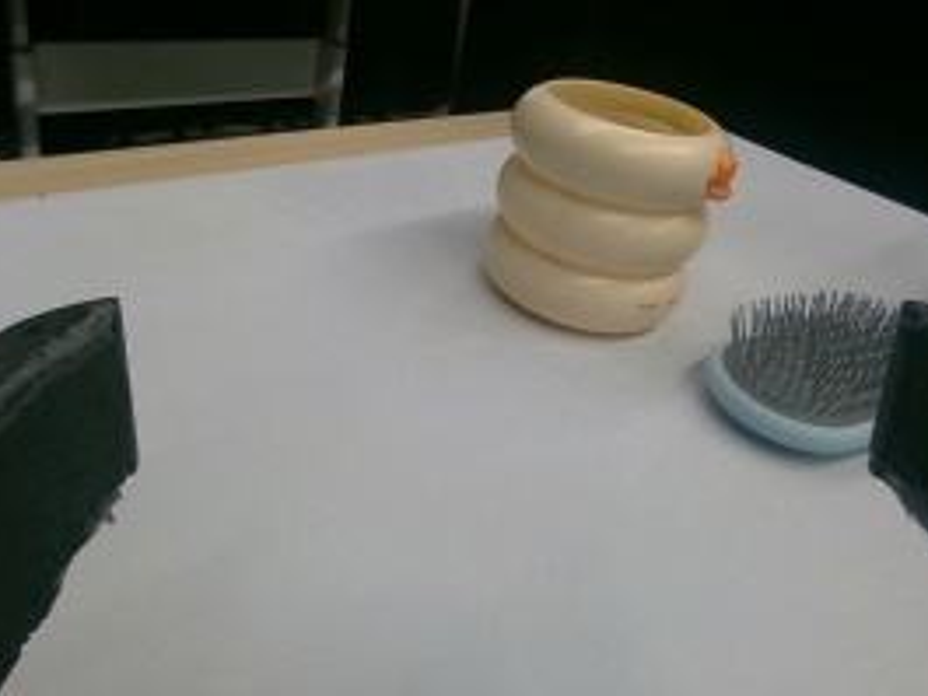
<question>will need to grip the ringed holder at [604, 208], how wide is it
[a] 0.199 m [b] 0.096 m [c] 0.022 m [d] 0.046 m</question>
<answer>[b]</answer>
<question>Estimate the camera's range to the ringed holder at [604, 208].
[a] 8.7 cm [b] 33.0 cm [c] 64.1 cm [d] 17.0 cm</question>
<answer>[b]</answer>
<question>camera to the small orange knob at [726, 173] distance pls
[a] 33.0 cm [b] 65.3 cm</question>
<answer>[a]</answer>
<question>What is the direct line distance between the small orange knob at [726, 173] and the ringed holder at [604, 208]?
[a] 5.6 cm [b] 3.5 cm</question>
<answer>[a]</answer>
